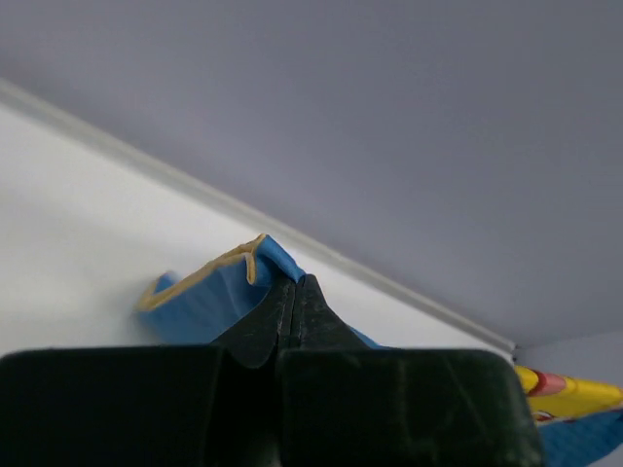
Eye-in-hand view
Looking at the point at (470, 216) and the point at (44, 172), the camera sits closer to the point at (44, 172).
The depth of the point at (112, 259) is 40.6 centimeters.
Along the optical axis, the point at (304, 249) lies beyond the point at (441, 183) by 11.0 centimeters.
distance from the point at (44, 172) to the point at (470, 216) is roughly 51.6 centimeters
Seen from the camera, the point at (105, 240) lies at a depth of 41.0 centimeters.
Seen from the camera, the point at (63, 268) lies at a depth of 37.4 centimeters.
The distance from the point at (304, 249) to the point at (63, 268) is 31.5 centimeters.
